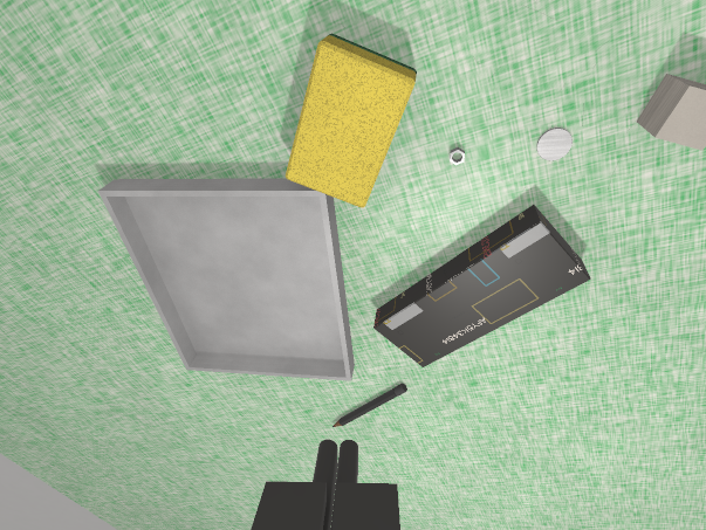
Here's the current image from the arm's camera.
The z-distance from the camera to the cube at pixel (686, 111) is 8.7 inches.
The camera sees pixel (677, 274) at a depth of 12.2 inches.
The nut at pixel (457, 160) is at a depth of 11.2 inches.
